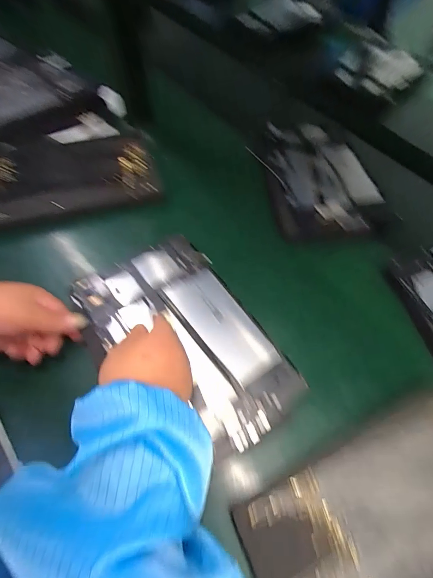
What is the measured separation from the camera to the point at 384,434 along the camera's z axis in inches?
11.82

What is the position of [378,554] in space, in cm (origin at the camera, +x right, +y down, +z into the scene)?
(13.3, 21.7, 25.2)

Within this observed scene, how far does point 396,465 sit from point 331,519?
0.252ft

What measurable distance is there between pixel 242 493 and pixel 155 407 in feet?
0.496

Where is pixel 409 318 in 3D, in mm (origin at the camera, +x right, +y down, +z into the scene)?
(232, 36, 371)

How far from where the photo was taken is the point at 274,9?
81.1 cm

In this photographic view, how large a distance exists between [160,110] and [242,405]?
1198 mm

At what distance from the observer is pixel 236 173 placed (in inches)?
25.60

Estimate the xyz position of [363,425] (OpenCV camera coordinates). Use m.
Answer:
(0.146, 0.136, 0.307)

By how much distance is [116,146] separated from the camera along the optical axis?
0.510m

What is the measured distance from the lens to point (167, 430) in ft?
0.624

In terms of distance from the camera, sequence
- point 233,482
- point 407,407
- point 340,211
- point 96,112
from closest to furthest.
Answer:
point 233,482 < point 407,407 < point 340,211 < point 96,112

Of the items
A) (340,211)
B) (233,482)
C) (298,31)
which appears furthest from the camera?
(298,31)

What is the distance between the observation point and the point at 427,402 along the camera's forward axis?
0.314 m

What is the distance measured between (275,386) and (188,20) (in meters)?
1.023

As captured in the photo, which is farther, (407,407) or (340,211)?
(340,211)

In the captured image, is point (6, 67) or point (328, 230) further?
point (6, 67)

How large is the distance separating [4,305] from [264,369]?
26.4 centimetres

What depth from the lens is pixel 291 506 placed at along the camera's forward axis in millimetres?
272

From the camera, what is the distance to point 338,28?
751 millimetres

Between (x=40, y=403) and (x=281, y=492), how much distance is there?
0.268 metres

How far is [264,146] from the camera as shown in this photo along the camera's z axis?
0.539 metres

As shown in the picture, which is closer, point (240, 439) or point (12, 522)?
point (12, 522)
